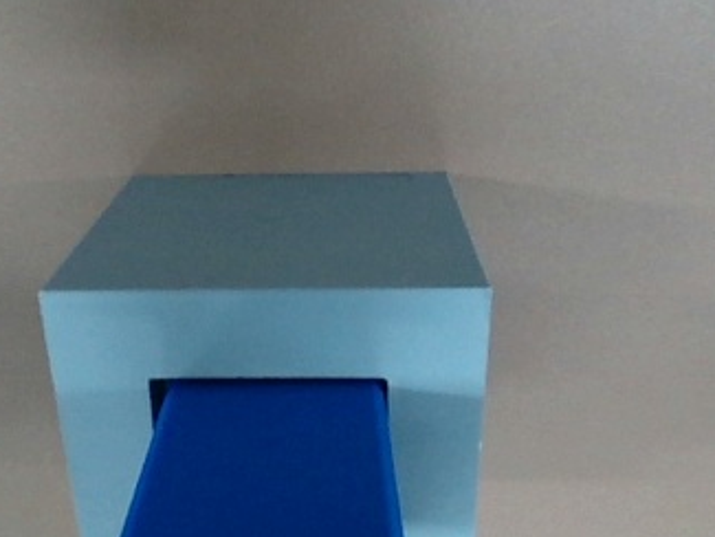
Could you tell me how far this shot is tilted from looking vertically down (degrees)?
23
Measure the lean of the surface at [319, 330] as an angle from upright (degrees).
89
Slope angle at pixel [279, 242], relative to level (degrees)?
89
